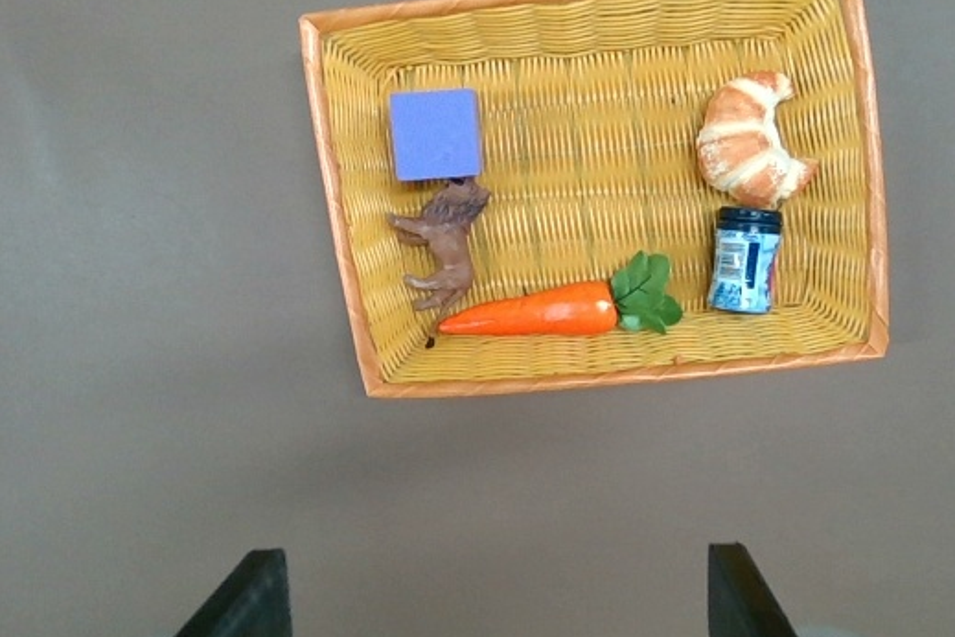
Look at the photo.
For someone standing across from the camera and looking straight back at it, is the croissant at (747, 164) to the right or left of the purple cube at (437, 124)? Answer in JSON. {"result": "left"}
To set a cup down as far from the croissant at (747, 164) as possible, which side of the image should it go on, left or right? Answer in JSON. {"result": "left"}
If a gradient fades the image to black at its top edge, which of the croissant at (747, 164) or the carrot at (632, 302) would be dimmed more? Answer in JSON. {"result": "the croissant"}
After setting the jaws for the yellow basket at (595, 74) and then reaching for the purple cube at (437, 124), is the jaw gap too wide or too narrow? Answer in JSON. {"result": "too wide"}
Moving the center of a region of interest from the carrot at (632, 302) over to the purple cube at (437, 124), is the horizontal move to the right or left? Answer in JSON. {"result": "left"}
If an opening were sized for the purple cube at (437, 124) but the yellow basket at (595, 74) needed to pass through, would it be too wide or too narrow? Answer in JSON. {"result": "too narrow"}
